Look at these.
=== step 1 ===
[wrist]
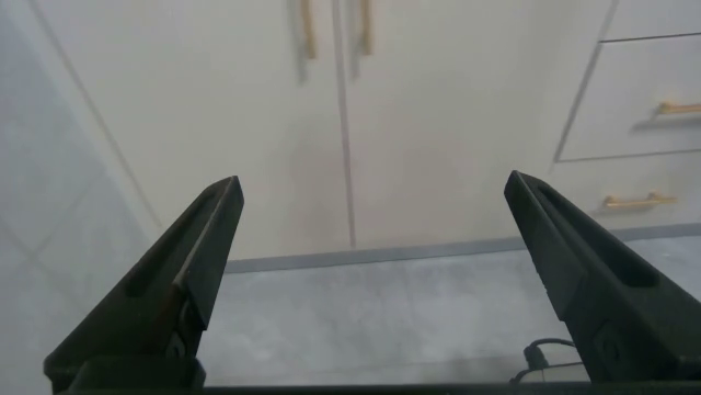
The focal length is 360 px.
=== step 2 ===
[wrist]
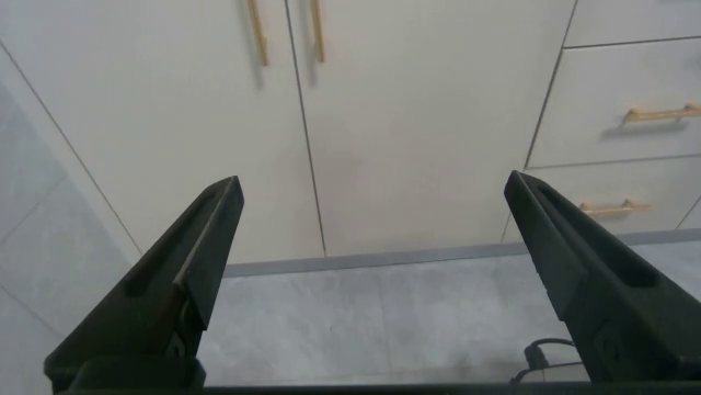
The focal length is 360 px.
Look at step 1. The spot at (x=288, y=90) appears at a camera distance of 549 millimetres.
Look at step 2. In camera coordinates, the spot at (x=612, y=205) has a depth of 754 millimetres.
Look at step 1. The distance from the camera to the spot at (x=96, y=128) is 563 millimetres.
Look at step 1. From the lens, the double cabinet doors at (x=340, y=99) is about 565 millimetres away.
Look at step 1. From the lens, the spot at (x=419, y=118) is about 600 millimetres away.
